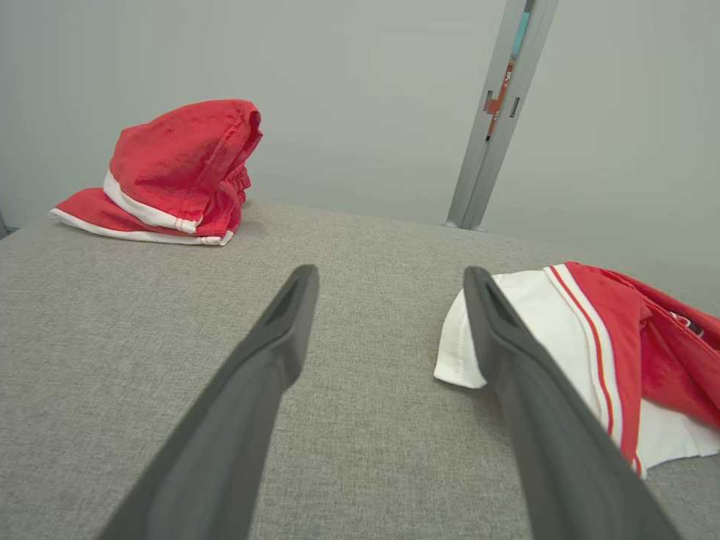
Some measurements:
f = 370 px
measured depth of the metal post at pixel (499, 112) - 642 millimetres
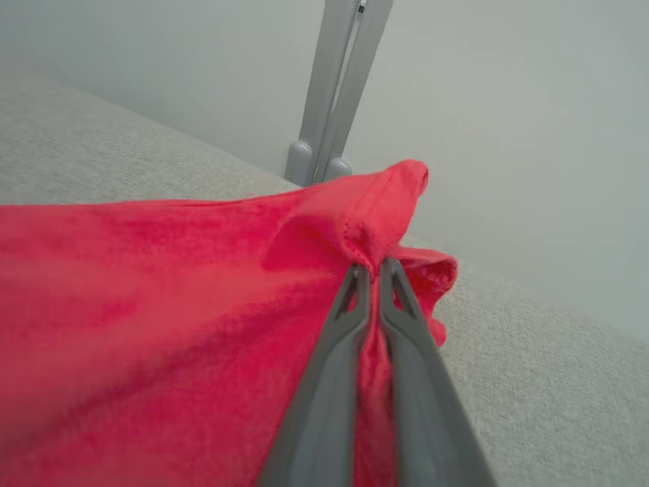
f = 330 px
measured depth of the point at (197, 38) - 484 millimetres
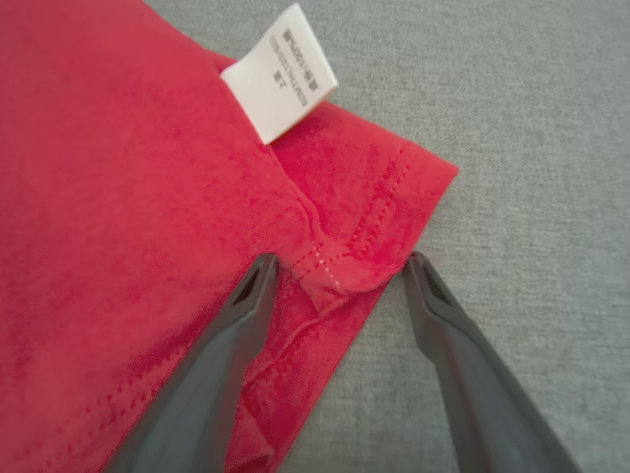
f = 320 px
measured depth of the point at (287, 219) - 101 millimetres
